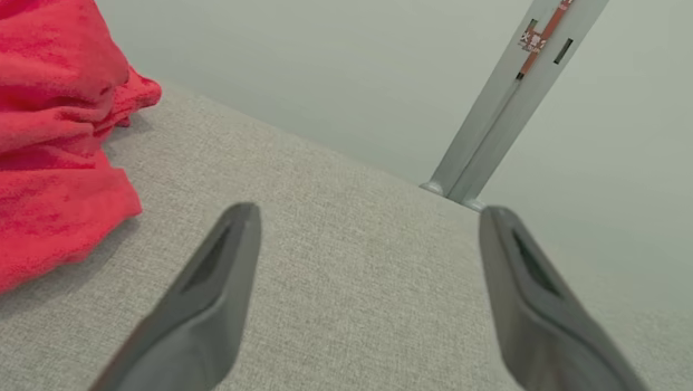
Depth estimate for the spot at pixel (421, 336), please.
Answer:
Close to 12.2 in.
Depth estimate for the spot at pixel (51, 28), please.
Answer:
Close to 9.8 in.
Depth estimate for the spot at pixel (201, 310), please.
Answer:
Close to 3.0 in.
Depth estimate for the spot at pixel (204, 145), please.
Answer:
Close to 15.2 in.
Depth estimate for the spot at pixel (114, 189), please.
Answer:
Close to 10.7 in.
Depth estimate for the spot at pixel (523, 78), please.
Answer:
Close to 28.2 in.
